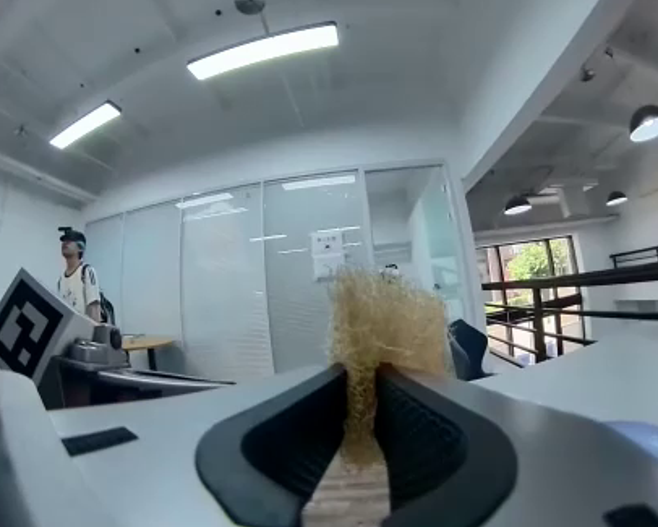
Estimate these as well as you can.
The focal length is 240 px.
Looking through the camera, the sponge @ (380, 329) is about 0.11 m away.
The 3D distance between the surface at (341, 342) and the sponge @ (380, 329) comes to 0.02 m.
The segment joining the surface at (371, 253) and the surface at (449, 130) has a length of 1.75 m.
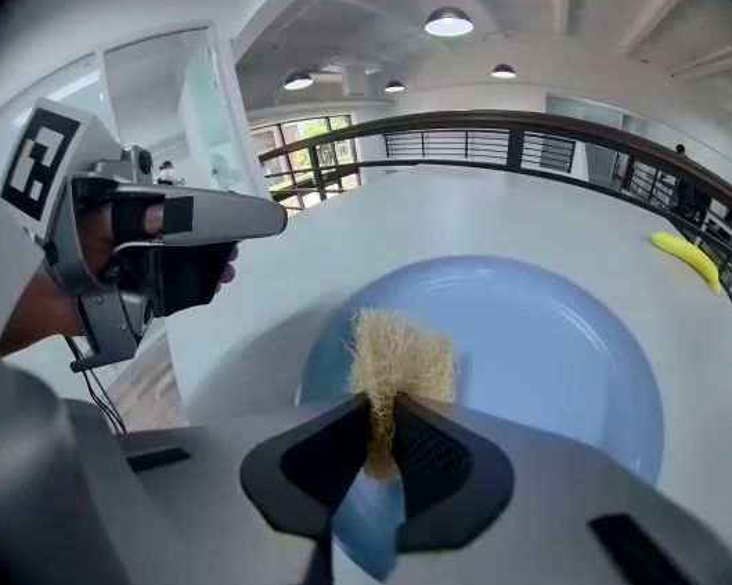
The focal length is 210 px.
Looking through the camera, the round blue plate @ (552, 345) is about 0.13 m away.
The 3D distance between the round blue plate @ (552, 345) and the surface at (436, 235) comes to 0.23 m.
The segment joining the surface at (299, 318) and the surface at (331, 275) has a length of 0.08 m.
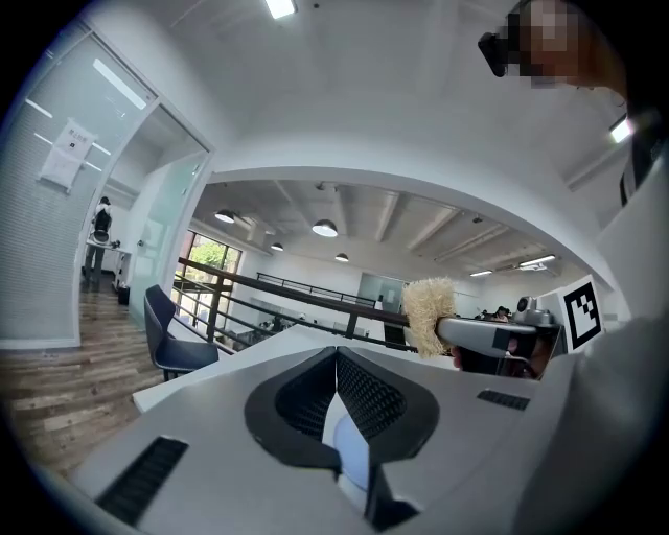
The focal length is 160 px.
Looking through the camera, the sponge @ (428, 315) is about 0.16 m away.
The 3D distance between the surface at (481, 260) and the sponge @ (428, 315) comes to 6.74 m.
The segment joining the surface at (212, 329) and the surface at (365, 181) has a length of 2.18 m.
